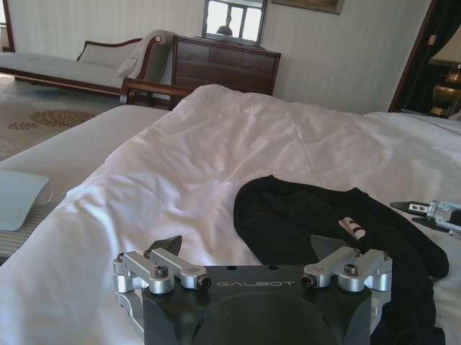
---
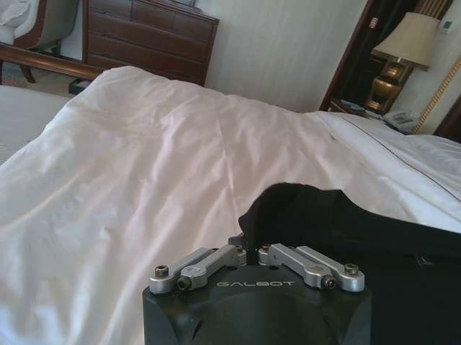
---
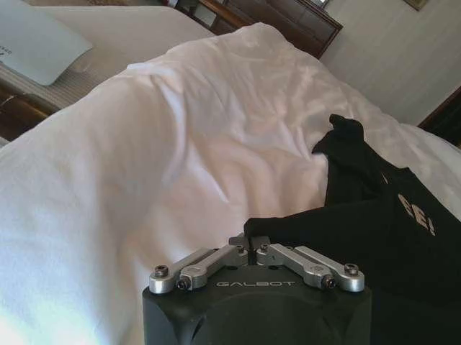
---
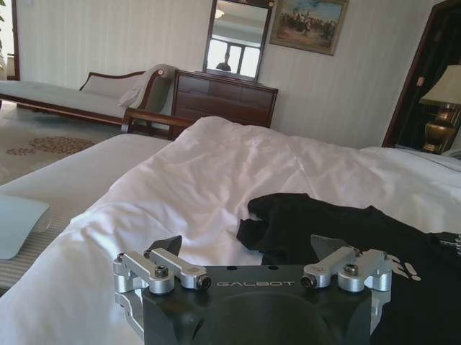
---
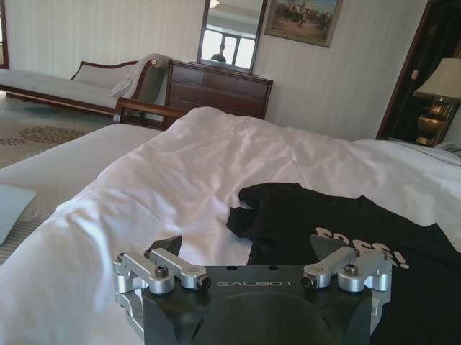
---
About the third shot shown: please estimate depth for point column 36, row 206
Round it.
16cm.

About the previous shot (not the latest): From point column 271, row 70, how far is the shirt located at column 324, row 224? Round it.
322cm.

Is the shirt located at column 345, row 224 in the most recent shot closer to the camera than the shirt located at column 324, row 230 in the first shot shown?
No.

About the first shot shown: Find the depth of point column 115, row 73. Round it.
303cm.

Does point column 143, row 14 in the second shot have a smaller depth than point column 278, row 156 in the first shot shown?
No.

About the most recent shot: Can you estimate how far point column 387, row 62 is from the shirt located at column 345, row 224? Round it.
358cm.

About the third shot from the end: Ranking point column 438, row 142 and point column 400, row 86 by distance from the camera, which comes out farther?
Point column 400, row 86.

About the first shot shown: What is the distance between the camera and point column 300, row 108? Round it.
151cm.

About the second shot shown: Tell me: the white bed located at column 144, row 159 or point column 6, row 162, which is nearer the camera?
Point column 6, row 162.

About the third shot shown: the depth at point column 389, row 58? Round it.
318cm.

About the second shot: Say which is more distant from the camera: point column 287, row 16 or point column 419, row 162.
Point column 287, row 16.

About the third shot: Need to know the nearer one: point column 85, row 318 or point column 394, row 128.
Point column 85, row 318.

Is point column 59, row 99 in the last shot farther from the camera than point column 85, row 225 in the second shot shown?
Yes.

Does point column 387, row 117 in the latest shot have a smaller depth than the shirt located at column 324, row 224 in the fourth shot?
No.

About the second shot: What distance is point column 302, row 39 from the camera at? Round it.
315cm.

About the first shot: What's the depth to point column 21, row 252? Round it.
31cm.

